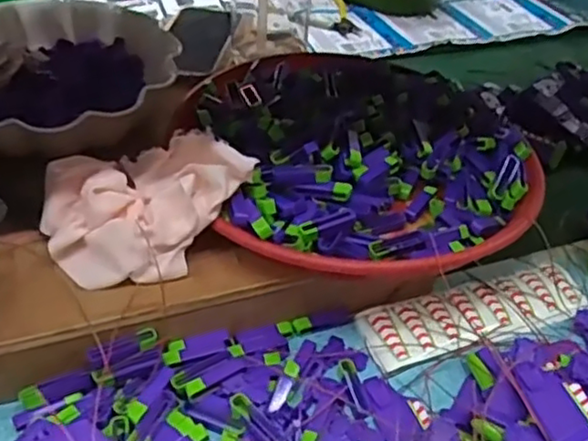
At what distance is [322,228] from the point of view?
487mm

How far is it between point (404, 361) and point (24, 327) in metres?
0.269

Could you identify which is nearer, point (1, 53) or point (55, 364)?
point (55, 364)

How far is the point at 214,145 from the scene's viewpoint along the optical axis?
1.578 ft

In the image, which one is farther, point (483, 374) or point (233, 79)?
point (233, 79)

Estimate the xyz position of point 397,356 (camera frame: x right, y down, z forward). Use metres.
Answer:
(0.080, 0.105, 0.499)

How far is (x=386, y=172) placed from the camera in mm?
540

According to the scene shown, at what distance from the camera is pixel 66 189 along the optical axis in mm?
480

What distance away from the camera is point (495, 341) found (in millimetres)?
509

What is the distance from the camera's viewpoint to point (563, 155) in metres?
0.742

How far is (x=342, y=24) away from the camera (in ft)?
3.172

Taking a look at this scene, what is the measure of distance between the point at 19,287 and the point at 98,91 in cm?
21.9

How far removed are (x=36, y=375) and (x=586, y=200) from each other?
59.8cm

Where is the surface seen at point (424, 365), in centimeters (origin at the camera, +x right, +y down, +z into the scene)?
(9.9, 11.0, 49.0)

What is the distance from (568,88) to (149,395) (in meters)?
0.651

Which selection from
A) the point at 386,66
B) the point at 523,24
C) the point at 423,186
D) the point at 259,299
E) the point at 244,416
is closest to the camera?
the point at 244,416

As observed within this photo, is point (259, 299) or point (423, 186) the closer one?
point (259, 299)

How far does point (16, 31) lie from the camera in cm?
65.9

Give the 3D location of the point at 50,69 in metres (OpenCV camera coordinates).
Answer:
(-0.221, -0.137, 0.614)

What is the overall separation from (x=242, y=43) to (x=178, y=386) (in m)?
0.403

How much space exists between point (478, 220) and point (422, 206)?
0.156 ft

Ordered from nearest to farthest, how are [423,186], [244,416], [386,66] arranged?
[244,416], [423,186], [386,66]

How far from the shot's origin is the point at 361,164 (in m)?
0.530
